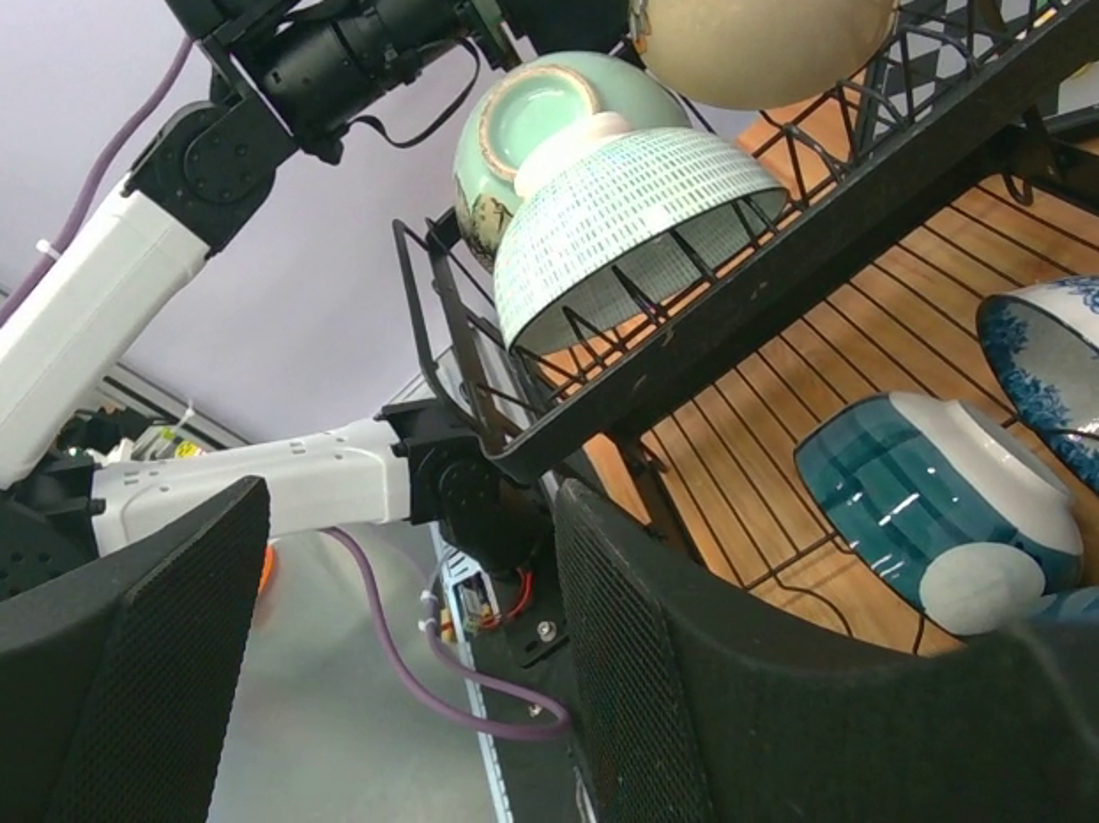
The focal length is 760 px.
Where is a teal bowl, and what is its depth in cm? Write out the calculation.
Location: (569, 85)
Edges: (454, 206), (639, 69)
Span in pixels = sqrt((639 - 454)^2 + (206 - 69)^2) = 230 px
Actual span ≈ 10.1 cm
Depth = focal length * actual span / span in pixels = 760 * 10.1 / 230 = 33.4 cm
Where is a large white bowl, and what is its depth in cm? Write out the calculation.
Location: (663, 182)
Edges: (499, 312), (741, 150)
Span in pixels = sqrt((741 - 499)^2 + (312 - 150)^2) = 291 px
Actual span ≈ 9.4 cm
Depth = focal length * actual span / span in pixels = 760 * 9.4 / 291 = 24.5 cm
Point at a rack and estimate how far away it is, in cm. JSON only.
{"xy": [944, 212], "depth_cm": 48.8}
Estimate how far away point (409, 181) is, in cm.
73.8
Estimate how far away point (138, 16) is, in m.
0.624
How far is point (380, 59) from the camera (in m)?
0.384
